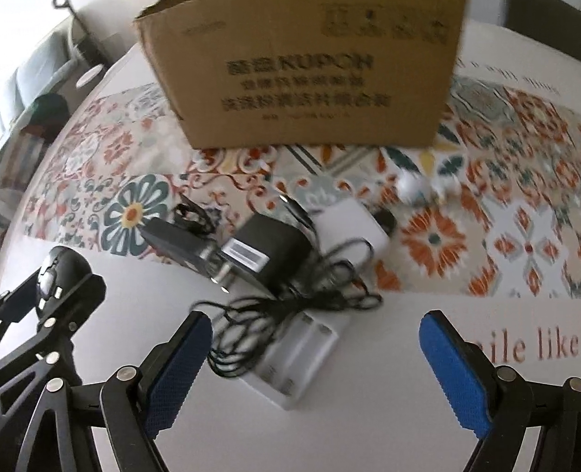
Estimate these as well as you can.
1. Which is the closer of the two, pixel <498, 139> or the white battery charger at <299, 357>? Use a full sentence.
Between pixel <498, 139> and the white battery charger at <299, 357>, the lens is nearest to the white battery charger at <299, 357>.
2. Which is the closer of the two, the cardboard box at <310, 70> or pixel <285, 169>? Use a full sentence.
Between the cardboard box at <310, 70> and pixel <285, 169>, the lens is nearest to the cardboard box at <310, 70>.
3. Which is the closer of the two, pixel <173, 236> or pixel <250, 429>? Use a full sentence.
Between pixel <173, 236> and pixel <250, 429>, the lens is nearest to pixel <250, 429>.
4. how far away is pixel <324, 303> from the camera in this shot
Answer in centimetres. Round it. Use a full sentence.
The camera is separated from pixel <324, 303> by 16 cm.
